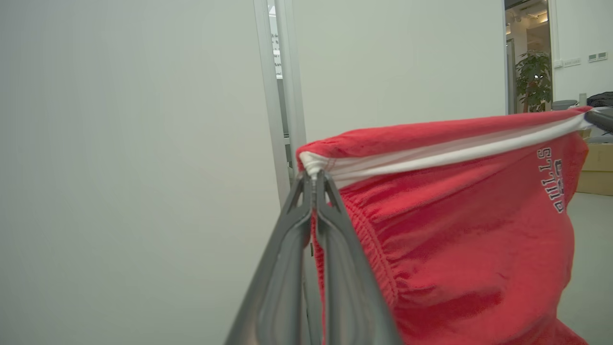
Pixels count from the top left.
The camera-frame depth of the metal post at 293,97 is 50.0 centimeters.
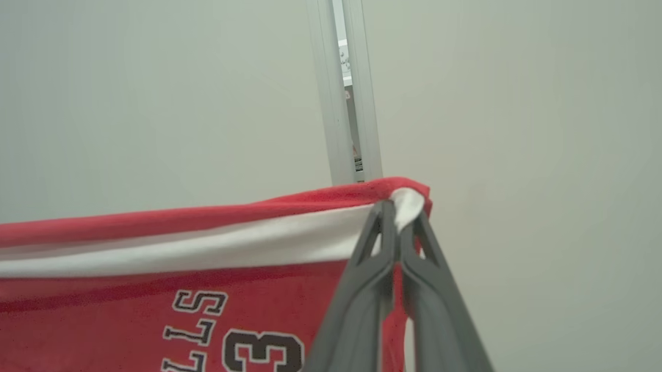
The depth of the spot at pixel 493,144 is 47.4 centimeters.
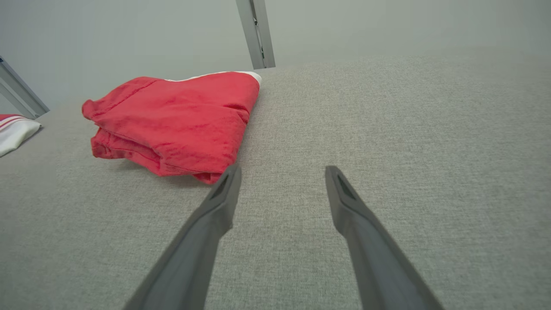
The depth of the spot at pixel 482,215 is 13.6 centimeters.
